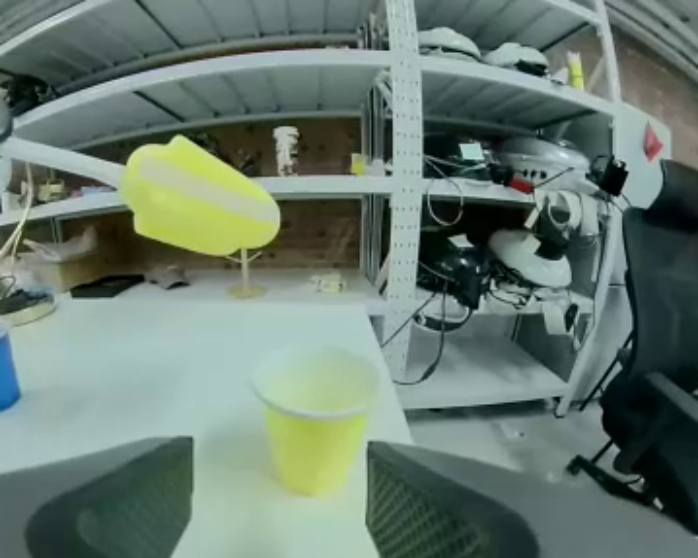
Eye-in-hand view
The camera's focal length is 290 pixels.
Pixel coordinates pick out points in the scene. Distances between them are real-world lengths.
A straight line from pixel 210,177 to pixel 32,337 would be 48 cm long.
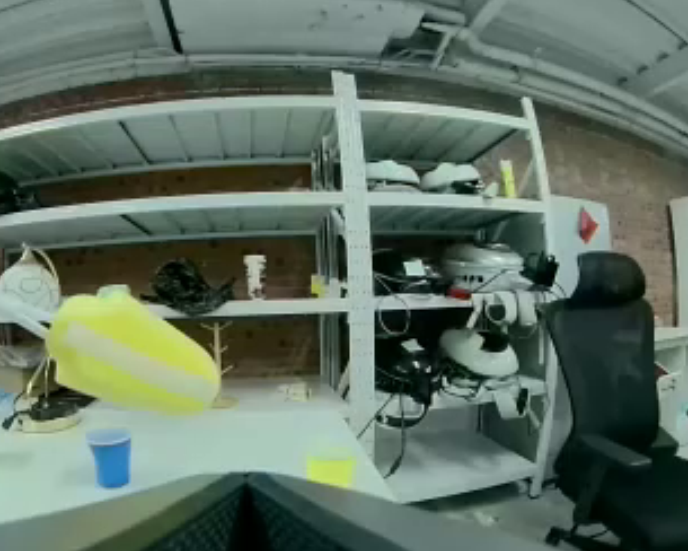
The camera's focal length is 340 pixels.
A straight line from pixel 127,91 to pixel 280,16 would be 112 cm long.
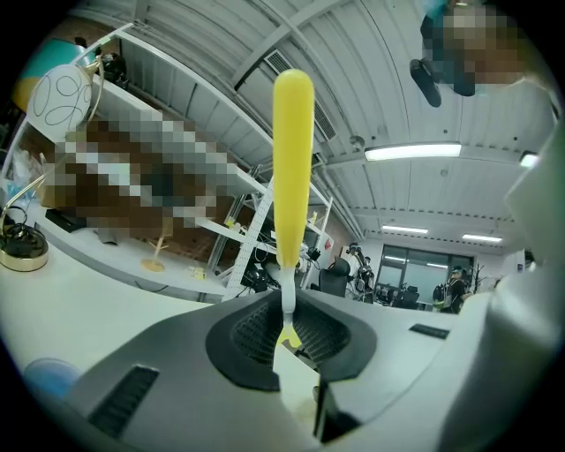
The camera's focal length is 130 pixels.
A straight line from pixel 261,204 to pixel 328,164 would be 179 cm long.
